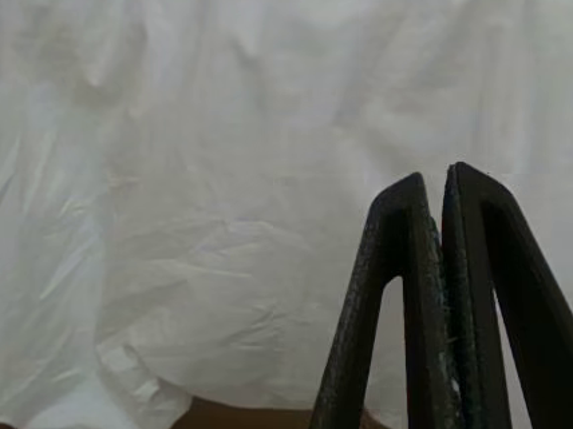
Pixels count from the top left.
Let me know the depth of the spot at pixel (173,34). 52.8 cm
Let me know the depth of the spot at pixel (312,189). 49.2 cm
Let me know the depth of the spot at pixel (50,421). 63.8 cm
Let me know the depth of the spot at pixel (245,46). 49.2 cm
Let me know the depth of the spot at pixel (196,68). 51.0 cm
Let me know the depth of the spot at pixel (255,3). 49.4 cm
